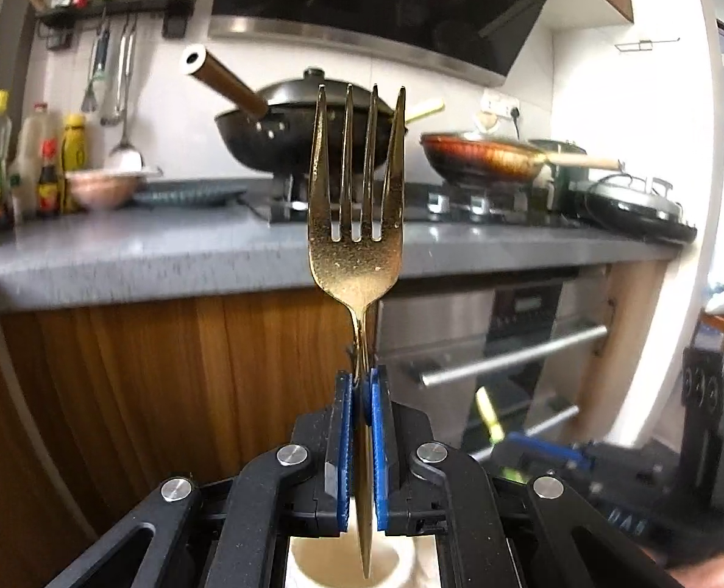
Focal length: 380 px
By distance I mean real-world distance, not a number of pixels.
Determine the distance from point (467, 105) to point (546, 129).
Answer:
15.7 in.
How far apart are point (208, 41) and point (91, 224) in real space, point to point?
Answer:
22.0 in.
Which is closer to where the photo was taken from, point (467, 105) or point (252, 510)?
Answer:
Point (252, 510).
What's the length of the vector from point (501, 582) to point (592, 99)?
Answer:
58.0 in.
